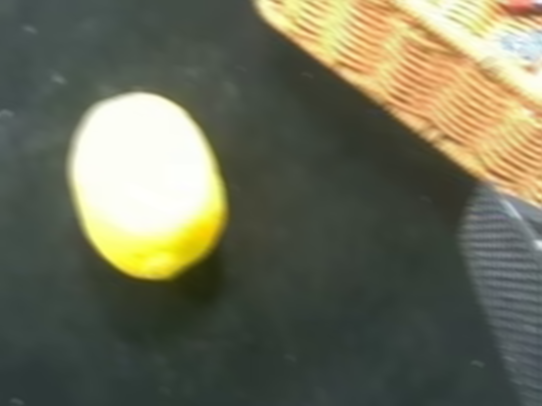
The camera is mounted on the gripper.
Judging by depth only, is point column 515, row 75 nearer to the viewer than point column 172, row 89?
Yes.

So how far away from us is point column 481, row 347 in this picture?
311 mm.

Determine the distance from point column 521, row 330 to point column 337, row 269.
204 mm.

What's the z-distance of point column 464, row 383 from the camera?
303 mm.

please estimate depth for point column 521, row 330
116 mm.

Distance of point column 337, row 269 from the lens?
319 mm.

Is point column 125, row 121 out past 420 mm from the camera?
No.

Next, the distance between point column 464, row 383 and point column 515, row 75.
128 mm.

